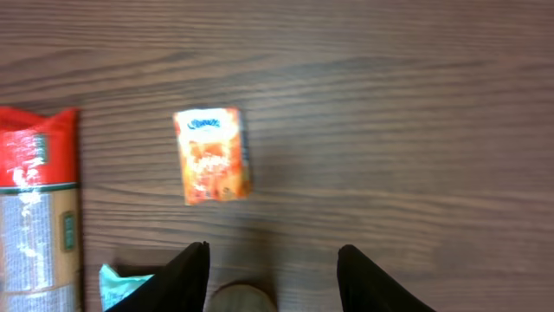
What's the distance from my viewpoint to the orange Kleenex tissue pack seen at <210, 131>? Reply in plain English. Somewhere near 220 millimetres.
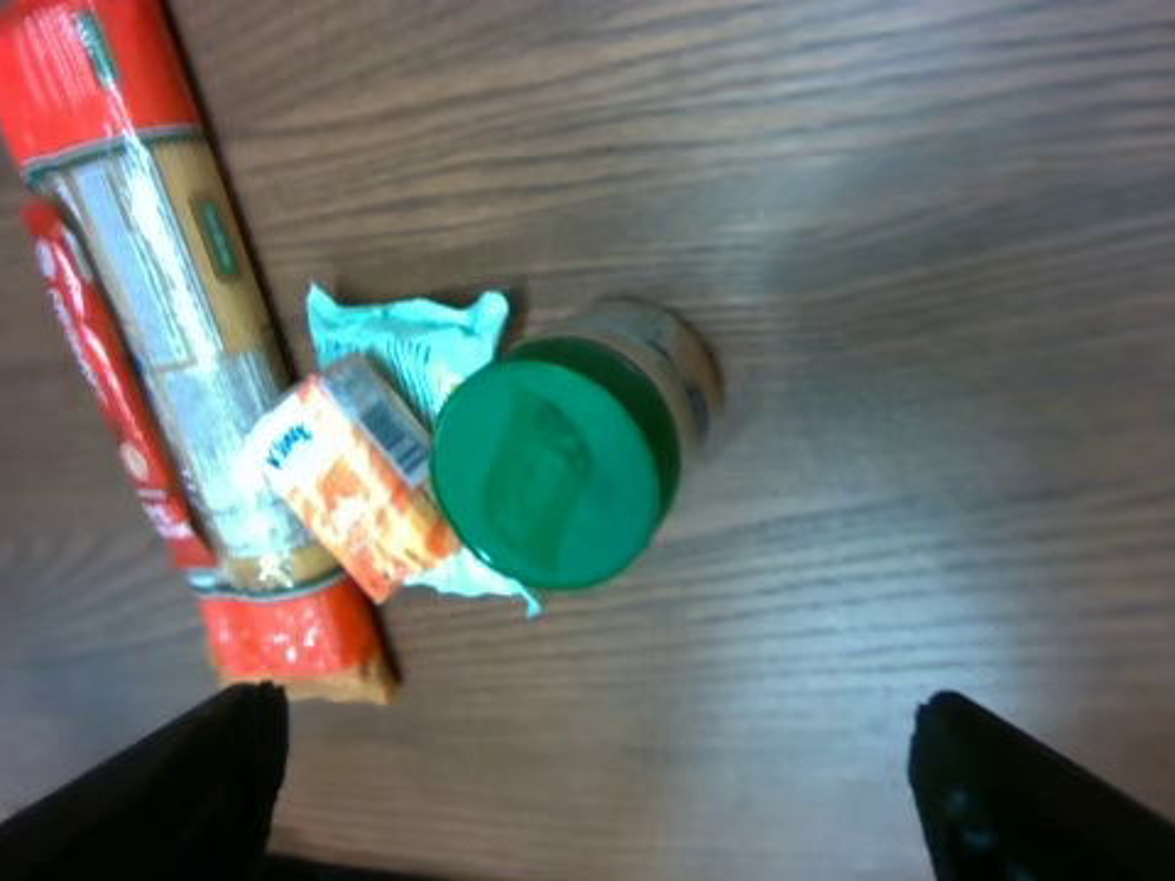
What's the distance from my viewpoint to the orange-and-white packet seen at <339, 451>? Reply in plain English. Somewhere near 254 millimetres.
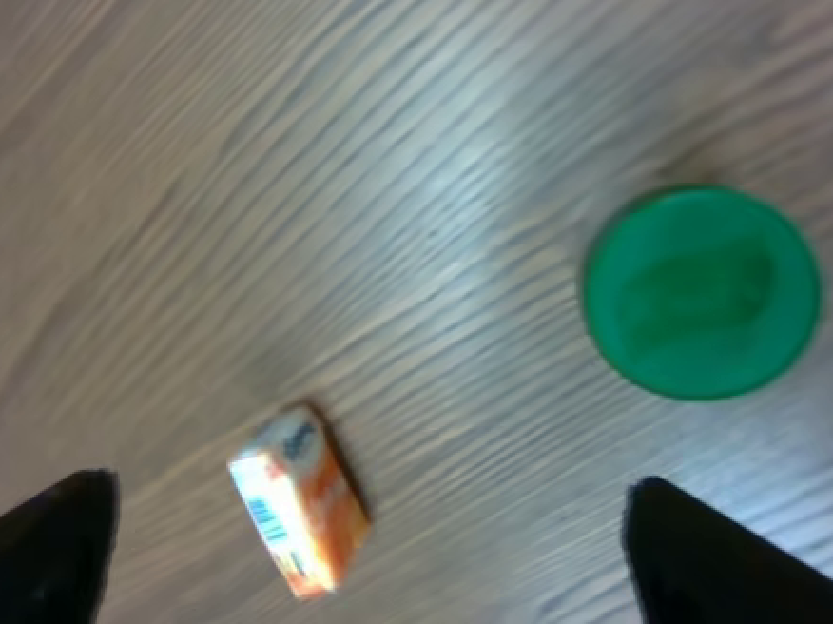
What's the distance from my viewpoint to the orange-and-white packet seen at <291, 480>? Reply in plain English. Somewhere near 280 millimetres.
